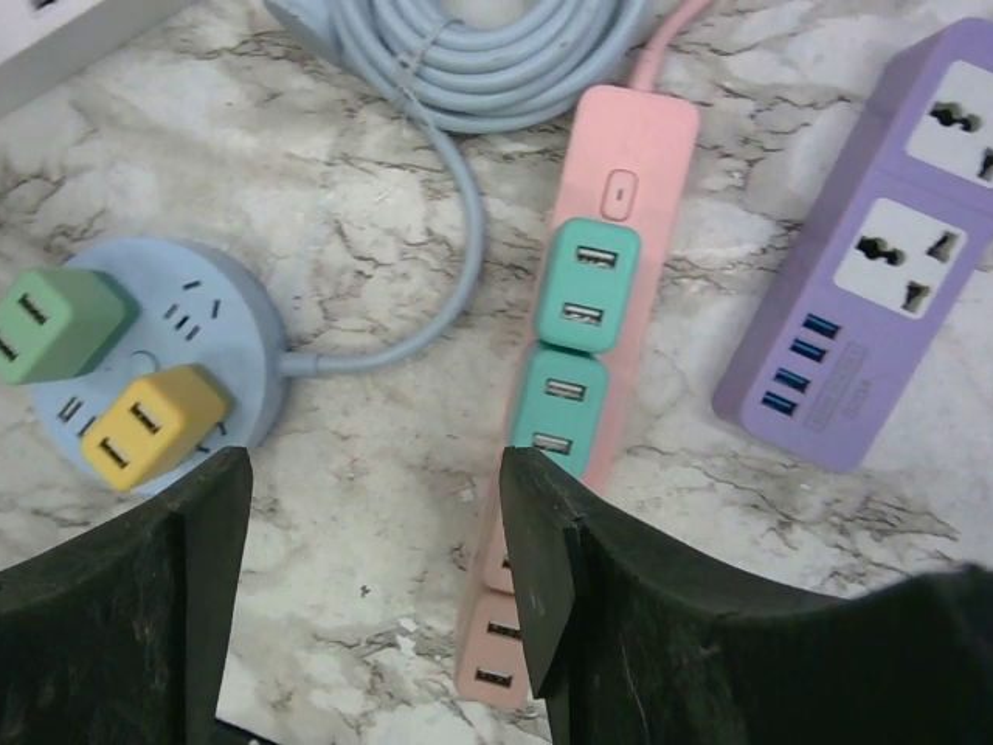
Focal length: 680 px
<question>The purple strip @ <896, 311> is the destination. Which way should the round blue hub be pushed: left or right?</question>
<answer>right</answer>
<question>When the pink strip @ <629, 171> is moved to the round blue hub, does it go right or left in the photo?</question>
<answer>left</answer>
<question>Would the gripper's fingertips stop short of the pink strip @ <629, 171> on a forward move of 6 centimetres? Answer yes or no.</question>
<answer>Yes.</answer>
<question>When the round blue hub is moved to the pink strip @ <629, 171>, is the motion up or down in the image?</question>
<answer>up</answer>
